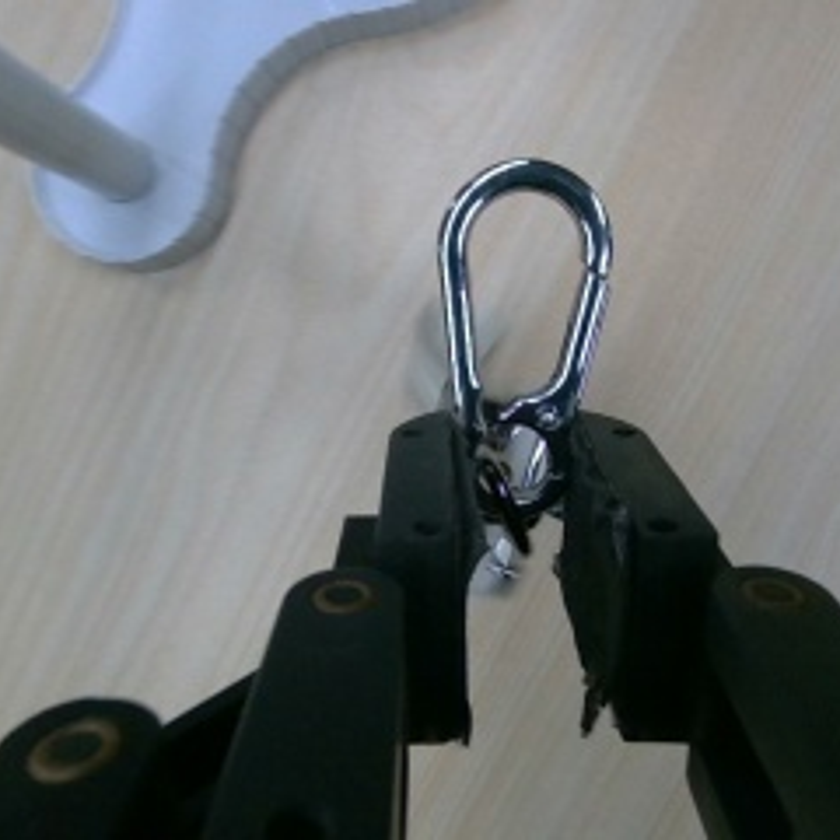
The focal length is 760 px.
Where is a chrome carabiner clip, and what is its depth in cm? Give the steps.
Location: (540, 411)
Opposite edges: (526, 162), (526, 512)
Apparent size = 512 - 162 = 350 px
Physical size: about 5.0 cm
Depth = focal length * physical size / apparent size = 760 * 5.0 / 350 = 10.9 cm
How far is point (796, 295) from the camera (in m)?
0.232
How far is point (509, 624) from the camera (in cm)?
24.4
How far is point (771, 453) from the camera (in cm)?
23.5
